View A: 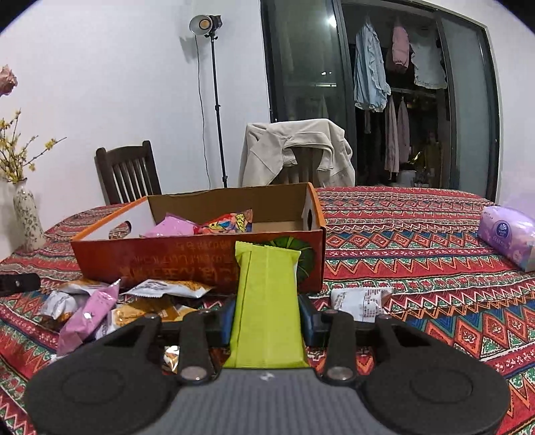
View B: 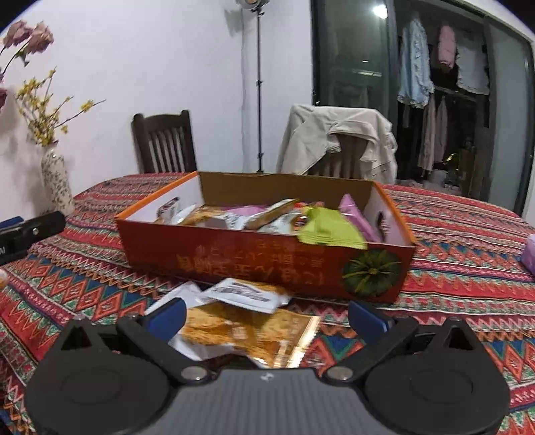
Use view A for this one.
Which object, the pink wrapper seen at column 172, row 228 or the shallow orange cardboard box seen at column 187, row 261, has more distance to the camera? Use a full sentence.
Out of the pink wrapper seen at column 172, row 228 and the shallow orange cardboard box seen at column 187, row 261, the one further from the camera is the pink wrapper.
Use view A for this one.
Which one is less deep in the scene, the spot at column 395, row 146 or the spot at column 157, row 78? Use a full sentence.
Between the spot at column 395, row 146 and the spot at column 157, row 78, the one more in the foreground is the spot at column 157, row 78.
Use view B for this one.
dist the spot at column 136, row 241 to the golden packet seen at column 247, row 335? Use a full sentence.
The distance of the spot at column 136, row 241 from the golden packet seen at column 247, row 335 is about 17.6cm.
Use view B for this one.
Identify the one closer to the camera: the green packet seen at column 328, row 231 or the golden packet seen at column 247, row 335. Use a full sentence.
The green packet seen at column 328, row 231 and the golden packet seen at column 247, row 335 differ in depth, and the closer of them is the golden packet.
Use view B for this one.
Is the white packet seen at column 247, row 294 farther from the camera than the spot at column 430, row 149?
nope
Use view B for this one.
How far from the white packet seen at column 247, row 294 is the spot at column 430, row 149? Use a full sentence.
The actual distance between the spot at column 430, row 149 and the white packet seen at column 247, row 294 is close to 317.6cm.
